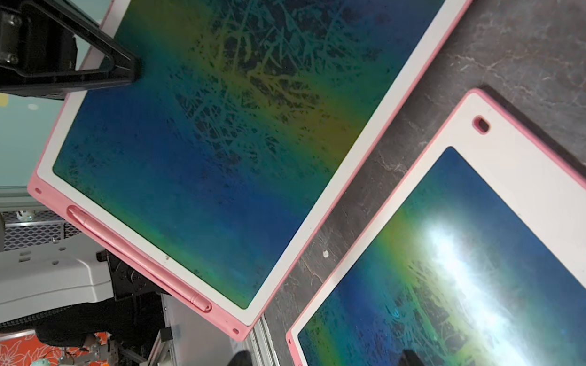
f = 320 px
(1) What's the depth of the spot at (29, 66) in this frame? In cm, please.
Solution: 21cm
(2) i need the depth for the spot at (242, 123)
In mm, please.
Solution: 213mm
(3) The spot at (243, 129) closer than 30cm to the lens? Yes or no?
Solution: yes
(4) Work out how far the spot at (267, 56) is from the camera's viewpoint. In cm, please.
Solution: 20cm
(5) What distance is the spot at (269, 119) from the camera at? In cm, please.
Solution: 21cm
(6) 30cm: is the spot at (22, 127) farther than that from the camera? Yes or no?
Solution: yes
